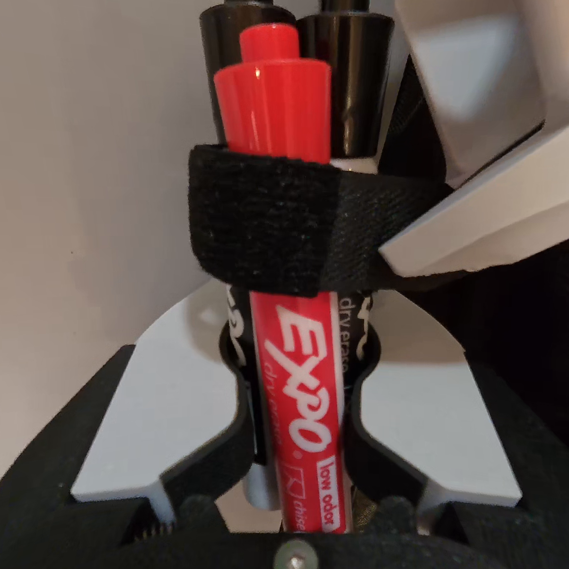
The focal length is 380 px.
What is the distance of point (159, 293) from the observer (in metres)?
0.152

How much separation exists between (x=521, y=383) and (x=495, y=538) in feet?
0.731

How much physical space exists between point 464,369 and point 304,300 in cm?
4.3

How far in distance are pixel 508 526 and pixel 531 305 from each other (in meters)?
0.187

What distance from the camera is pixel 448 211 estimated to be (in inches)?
2.27

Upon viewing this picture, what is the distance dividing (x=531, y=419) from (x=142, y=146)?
5.40 inches

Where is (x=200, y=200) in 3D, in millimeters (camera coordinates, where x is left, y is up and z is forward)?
(14, 14, 67)

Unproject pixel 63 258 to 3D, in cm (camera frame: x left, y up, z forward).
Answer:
(7.6, 0.9, 13.7)

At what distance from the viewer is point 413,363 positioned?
0.086 m

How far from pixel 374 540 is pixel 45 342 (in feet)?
0.449

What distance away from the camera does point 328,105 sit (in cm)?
6.4

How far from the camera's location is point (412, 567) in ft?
0.154

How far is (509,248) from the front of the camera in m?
0.060

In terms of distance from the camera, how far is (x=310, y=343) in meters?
0.071

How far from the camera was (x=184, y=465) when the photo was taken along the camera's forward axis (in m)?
0.065

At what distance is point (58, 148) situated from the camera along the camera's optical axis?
128mm

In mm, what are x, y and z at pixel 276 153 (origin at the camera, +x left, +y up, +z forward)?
(1, 21, 62)
